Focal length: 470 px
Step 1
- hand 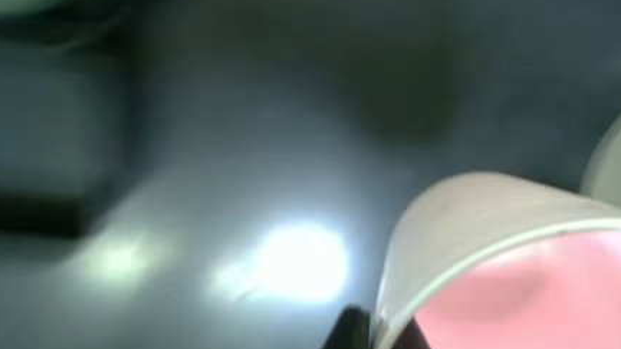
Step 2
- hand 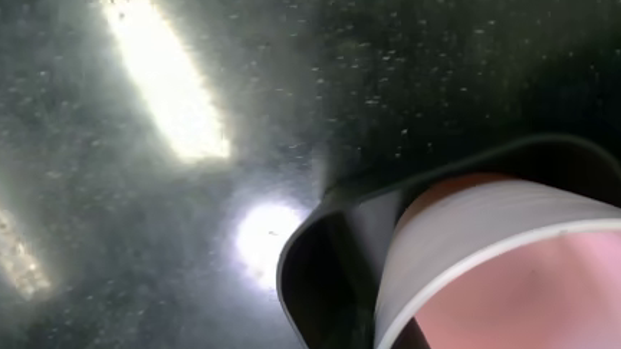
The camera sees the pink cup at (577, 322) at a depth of 4.8 in.
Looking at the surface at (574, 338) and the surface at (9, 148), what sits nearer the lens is the surface at (574, 338).
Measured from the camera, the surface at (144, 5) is 5.6 in away.
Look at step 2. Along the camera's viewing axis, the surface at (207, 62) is 5.8 in out.
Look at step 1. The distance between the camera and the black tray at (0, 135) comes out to 9.3 in.
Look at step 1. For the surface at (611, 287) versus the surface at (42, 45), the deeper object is the surface at (42, 45).
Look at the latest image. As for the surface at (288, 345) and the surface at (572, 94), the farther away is the surface at (288, 345).
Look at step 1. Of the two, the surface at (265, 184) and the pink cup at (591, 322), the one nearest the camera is the pink cup at (591, 322).
